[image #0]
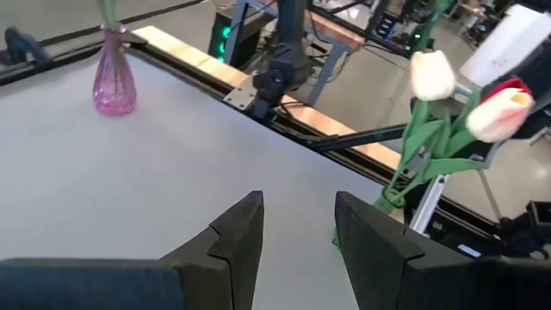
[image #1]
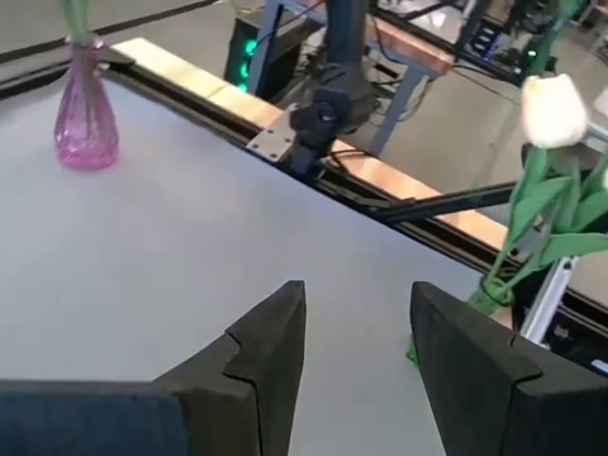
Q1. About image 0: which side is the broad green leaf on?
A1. right

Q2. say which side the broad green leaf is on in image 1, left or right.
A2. right

